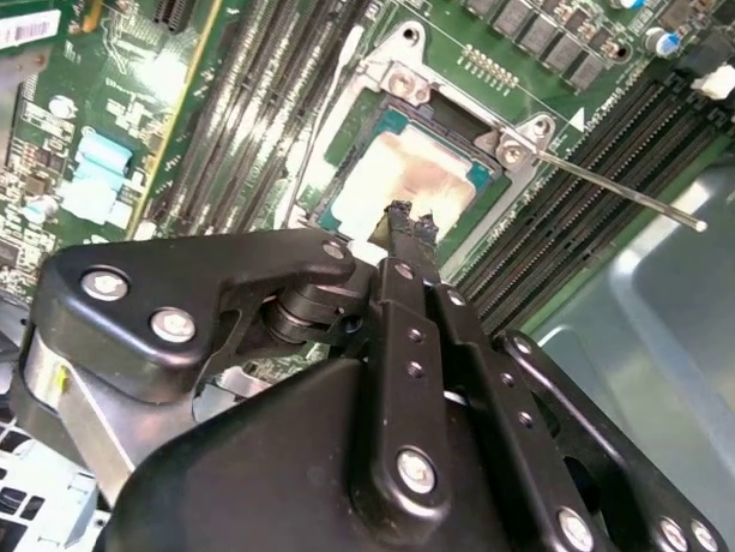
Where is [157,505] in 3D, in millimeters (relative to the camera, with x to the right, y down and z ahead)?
(-22, 24, 50)

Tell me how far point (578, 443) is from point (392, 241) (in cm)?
7.3

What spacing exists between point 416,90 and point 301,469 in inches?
5.11

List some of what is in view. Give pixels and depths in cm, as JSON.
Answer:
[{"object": "thin locking lever", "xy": [619, 190], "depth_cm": 12.8}, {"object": "cpu", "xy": [395, 180], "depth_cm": 17.1}]

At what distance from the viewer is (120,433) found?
0.208 feet

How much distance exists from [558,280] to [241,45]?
151mm

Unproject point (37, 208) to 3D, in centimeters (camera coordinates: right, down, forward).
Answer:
(-12.7, -2.6, 18.1)

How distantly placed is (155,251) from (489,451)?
67mm

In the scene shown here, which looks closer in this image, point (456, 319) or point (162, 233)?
point (456, 319)

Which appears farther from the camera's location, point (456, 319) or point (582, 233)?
point (582, 233)

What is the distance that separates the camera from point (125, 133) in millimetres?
172

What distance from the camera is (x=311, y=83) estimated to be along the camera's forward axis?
6.26 inches

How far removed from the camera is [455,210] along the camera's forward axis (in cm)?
17.8

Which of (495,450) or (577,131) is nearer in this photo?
(495,450)

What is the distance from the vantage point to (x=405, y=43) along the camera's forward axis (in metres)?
0.153

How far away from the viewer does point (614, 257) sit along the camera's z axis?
0.197 m

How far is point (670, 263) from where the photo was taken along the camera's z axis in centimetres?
17.8

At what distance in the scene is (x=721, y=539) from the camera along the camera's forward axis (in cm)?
8.5
